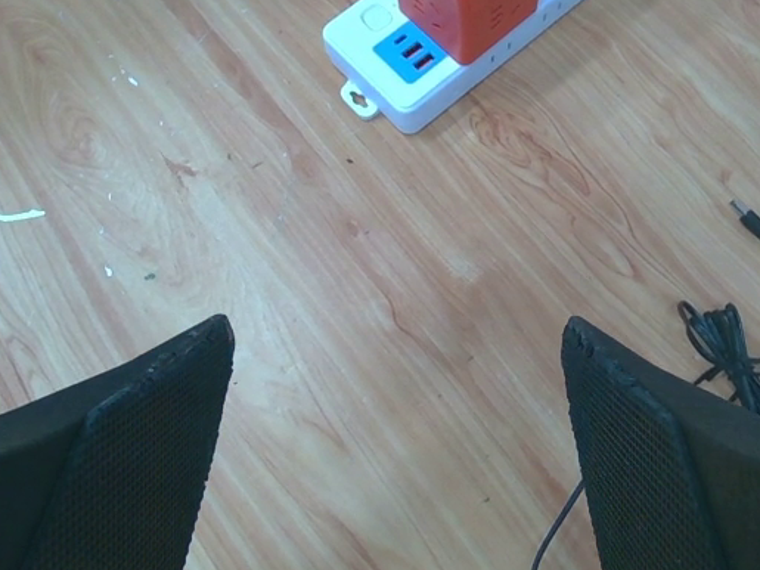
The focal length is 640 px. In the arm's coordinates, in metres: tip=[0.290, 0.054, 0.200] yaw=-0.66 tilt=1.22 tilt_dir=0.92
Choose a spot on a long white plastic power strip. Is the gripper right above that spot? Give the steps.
Long white plastic power strip: pixel (377, 90)
Spot straight below the gripper: (415, 413)
Gap right in the image ≈ -0.022 m
Gap up in the image ≈ 0.172 m
Image right, in the arm's axes = (cos(yaw), sin(yaw)) = (cos(-0.66), sin(-0.66)) = (0.790, -0.613)
Image up, in the arm's axes = (-sin(yaw), cos(yaw)) = (0.613, 0.790)
Move = gap right * image right + gap up * image up = -0.022 * (0.790, -0.613) + 0.172 * (0.613, 0.790) = (0.088, 0.149) m
Target = tip + move = (0.290, 0.054) + (0.088, 0.149) = (0.378, 0.203) m
Distance to move = sqrt(0.088^2 + 0.149^2) = 0.173 m
Lined up (within 0.02 m)? 0.173 >= 0.02, so no
